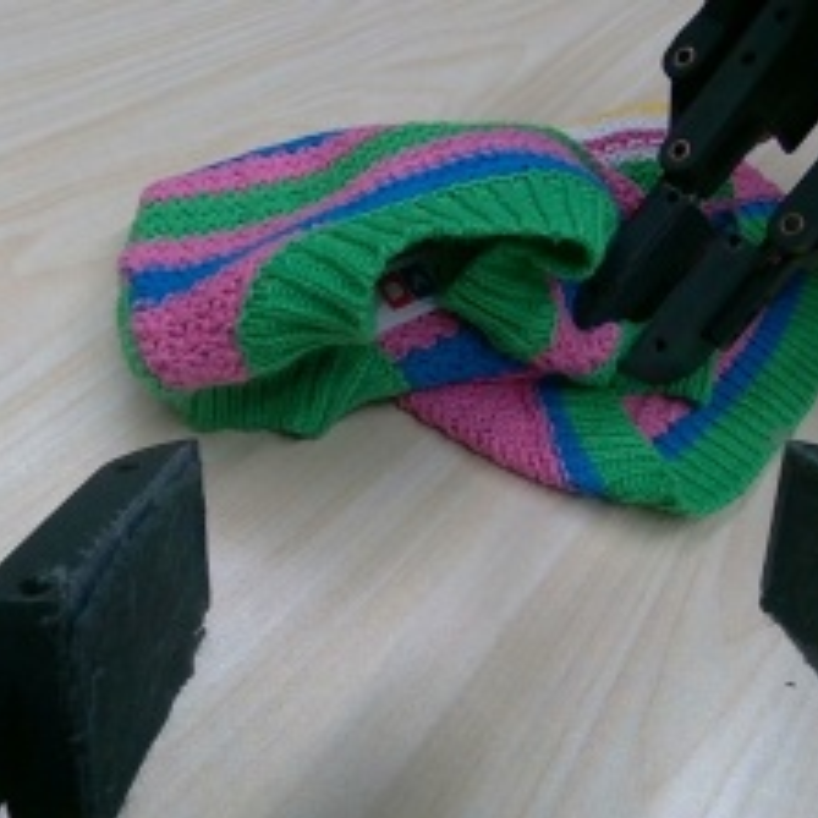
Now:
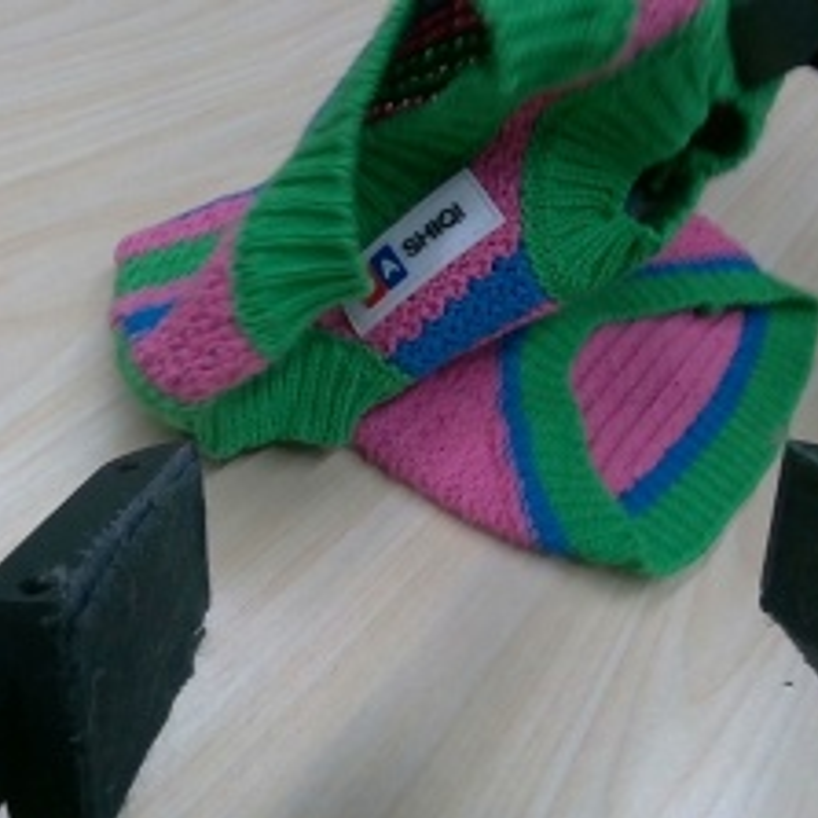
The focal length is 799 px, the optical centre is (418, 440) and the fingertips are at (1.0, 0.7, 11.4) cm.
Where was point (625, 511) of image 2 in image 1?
[660, 453]
